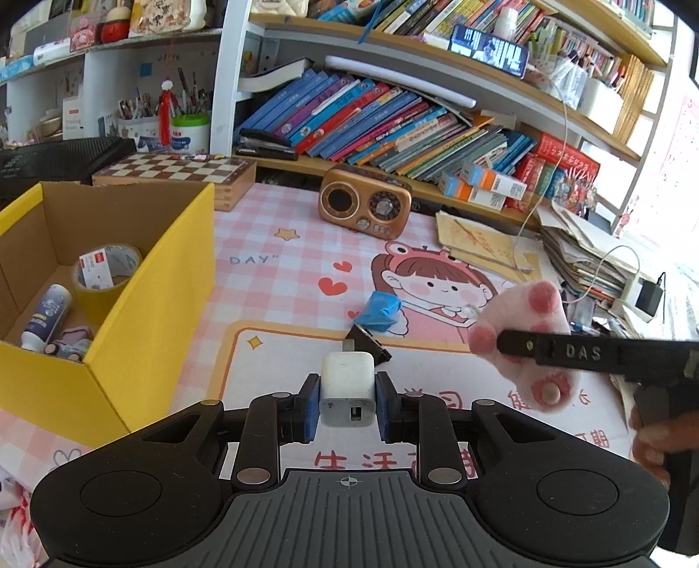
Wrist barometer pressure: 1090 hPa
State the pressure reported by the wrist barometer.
1090 hPa
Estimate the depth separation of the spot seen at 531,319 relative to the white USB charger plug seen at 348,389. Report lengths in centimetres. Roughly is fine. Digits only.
8
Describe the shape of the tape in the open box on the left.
The tape is a round ring with a hollow center.
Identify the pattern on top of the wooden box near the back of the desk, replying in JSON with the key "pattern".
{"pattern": "checkerboard"}
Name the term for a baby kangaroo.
A joey
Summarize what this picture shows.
A black gripper is positioned around a small white object on a cluttered desk with a cartoon-print mat, a yellow box on the left, a retro-style radio and shelves full of books behind.
